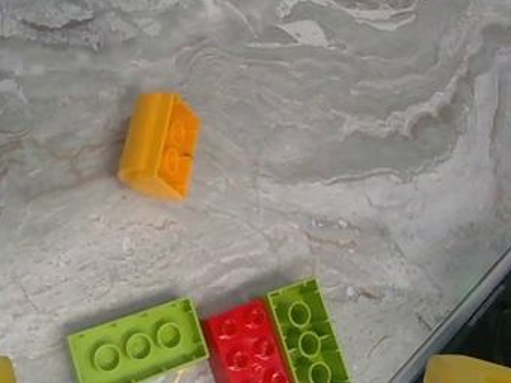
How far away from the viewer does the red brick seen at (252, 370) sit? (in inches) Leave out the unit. 11.5
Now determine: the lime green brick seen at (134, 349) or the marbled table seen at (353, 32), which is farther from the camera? marbled table
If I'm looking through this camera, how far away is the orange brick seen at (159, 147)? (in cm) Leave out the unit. 29.0
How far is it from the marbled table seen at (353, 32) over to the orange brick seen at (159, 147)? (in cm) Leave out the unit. 19.4
